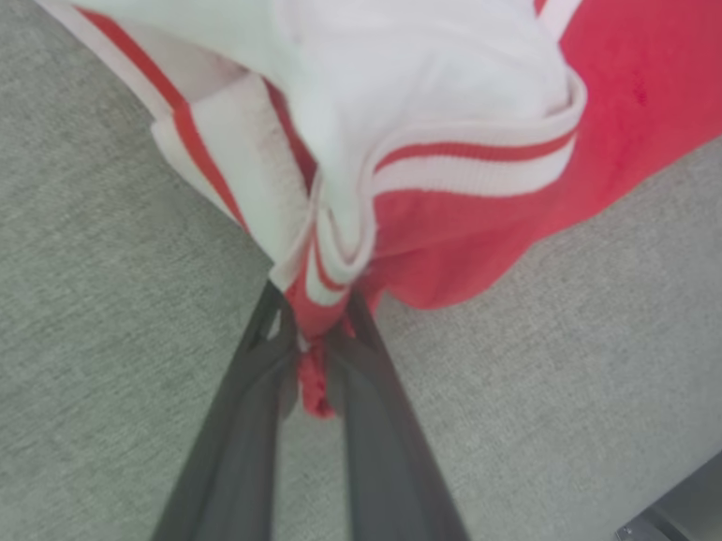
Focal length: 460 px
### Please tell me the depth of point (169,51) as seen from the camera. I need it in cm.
9.3 cm.

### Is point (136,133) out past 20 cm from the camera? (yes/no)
No.

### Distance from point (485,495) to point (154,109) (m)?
0.149 m.

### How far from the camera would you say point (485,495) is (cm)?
15.3 cm.

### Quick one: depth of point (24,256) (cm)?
10.3 cm.

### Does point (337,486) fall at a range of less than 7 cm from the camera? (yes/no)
No.

